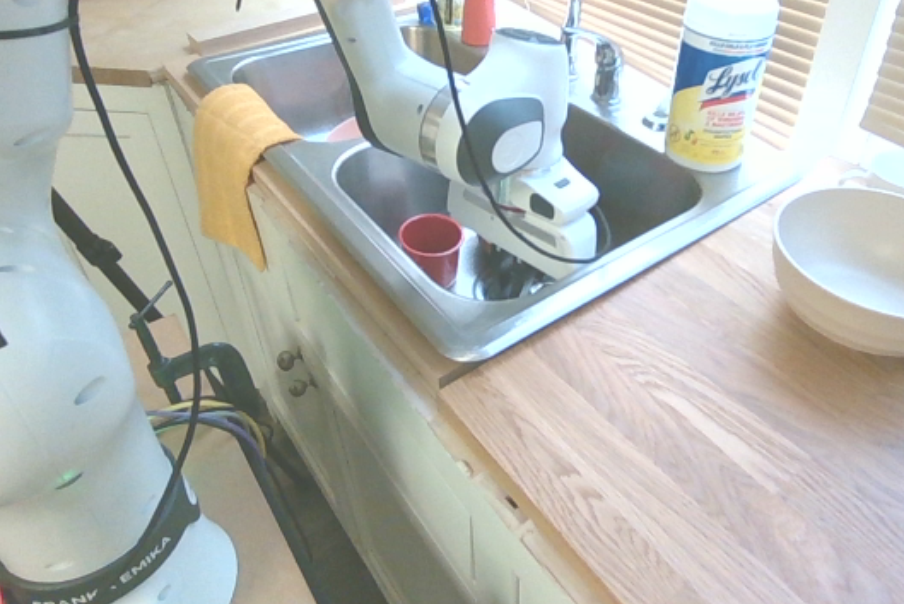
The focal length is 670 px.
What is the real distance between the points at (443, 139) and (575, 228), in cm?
18.0
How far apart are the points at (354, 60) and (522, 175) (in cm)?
20.0
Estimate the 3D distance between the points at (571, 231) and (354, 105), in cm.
24.9
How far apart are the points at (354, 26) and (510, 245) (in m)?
0.306
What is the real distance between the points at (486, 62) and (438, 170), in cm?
10.8
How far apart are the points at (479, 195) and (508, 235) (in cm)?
5.8
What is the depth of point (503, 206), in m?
0.728
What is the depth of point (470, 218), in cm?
79.8
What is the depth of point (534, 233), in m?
0.732
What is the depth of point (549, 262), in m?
0.728
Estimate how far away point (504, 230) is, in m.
0.761
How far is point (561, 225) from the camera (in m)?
0.678
